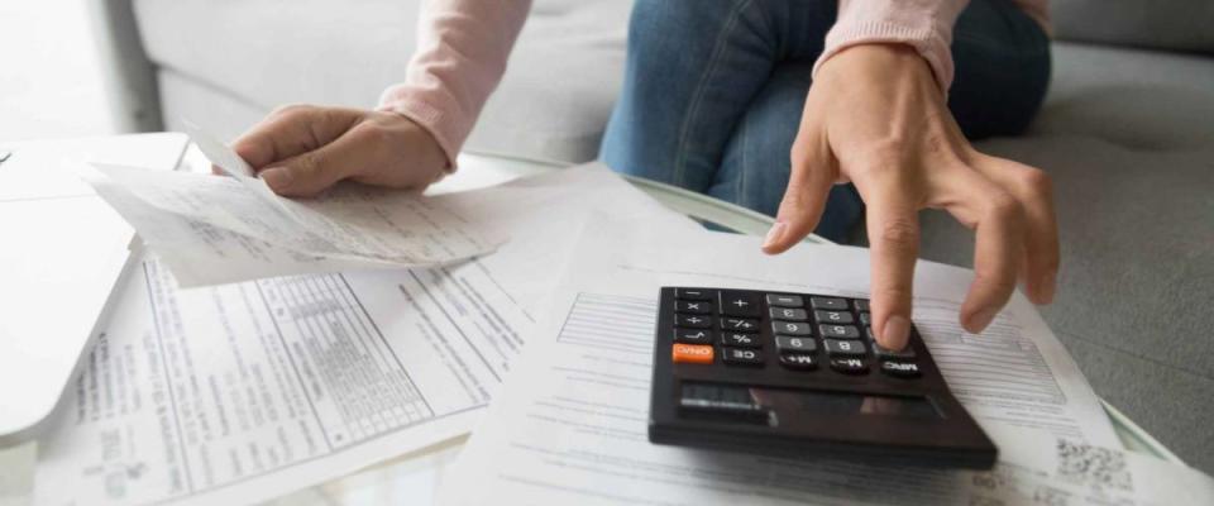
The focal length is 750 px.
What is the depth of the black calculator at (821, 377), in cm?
29.4
